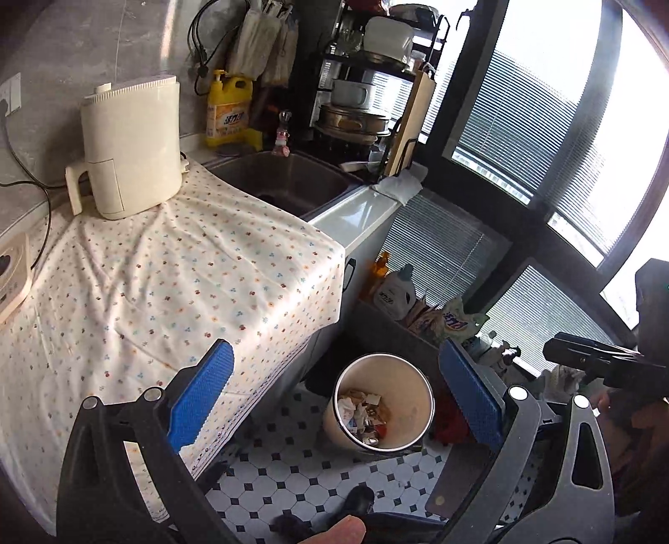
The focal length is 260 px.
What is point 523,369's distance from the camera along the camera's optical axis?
945 mm

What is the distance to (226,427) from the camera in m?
0.368

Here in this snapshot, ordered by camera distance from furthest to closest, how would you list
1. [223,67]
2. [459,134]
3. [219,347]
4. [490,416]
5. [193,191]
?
[459,134], [223,67], [193,191], [219,347], [490,416]

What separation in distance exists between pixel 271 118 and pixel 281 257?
593mm

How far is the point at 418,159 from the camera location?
2.546 feet

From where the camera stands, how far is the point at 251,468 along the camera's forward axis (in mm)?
820

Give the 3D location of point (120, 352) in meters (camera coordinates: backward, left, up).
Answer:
(-0.226, 0.264, -0.100)

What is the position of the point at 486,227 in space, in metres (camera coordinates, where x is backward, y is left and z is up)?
(-0.781, -0.530, 0.153)

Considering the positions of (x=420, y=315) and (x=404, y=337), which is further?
(x=404, y=337)

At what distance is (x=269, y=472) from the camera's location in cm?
82.8

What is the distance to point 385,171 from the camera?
62.5 cm

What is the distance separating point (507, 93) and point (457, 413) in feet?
4.243

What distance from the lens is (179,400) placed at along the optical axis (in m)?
0.065

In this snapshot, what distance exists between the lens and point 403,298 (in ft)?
3.317

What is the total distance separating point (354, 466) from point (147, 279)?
1.118m

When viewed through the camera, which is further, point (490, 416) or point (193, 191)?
point (193, 191)

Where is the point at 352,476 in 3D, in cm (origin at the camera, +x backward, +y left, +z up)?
(-88.3, -8.1, -91.1)

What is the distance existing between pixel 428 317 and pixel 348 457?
730 mm

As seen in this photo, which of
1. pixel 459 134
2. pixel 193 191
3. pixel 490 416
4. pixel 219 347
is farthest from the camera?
pixel 459 134

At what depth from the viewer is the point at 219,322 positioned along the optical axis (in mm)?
302

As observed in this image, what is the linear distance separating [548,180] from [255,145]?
932 mm

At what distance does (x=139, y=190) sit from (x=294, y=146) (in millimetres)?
515

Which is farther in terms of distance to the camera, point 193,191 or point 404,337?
point 404,337
